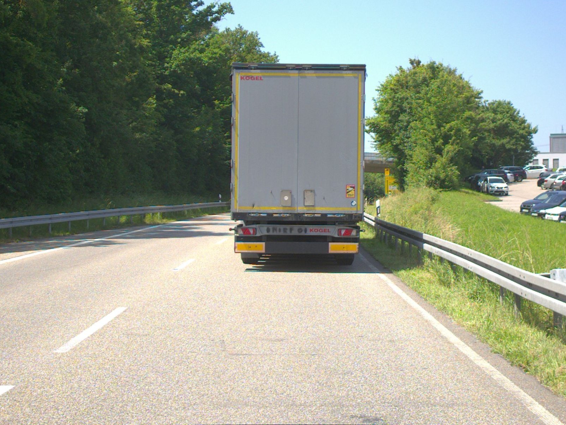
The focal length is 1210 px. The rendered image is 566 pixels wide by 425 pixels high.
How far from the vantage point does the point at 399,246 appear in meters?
32.9

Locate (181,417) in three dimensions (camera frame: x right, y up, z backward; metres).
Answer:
(-0.70, -1.40, -8.38)

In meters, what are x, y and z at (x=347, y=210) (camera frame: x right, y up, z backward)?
(1.19, 0.03, -22.53)

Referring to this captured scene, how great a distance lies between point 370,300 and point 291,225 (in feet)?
28.2

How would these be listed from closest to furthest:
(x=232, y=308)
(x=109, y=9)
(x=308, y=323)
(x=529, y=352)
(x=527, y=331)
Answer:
1. (x=529, y=352)
2. (x=527, y=331)
3. (x=308, y=323)
4. (x=232, y=308)
5. (x=109, y=9)

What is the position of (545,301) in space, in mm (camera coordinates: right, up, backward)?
(2736, -925, -12636)

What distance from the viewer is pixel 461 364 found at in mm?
11082

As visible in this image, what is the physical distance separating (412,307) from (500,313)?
5.90 feet

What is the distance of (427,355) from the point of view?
1164 cm

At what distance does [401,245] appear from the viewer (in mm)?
33009

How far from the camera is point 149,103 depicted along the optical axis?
3035 inches

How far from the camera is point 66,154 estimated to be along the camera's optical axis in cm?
5227

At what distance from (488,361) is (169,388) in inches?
131

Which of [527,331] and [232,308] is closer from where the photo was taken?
[527,331]

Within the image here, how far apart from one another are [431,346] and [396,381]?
7.91 feet

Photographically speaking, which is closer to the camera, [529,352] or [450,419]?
[450,419]

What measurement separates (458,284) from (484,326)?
6069 mm

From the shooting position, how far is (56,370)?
10.3 metres

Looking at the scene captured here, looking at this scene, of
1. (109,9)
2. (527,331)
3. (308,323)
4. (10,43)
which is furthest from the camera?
(109,9)

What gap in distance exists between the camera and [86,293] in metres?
18.1

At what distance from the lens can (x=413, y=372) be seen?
10.5 m

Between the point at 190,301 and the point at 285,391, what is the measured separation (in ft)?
25.3

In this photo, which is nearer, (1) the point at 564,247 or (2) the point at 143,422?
(2) the point at 143,422
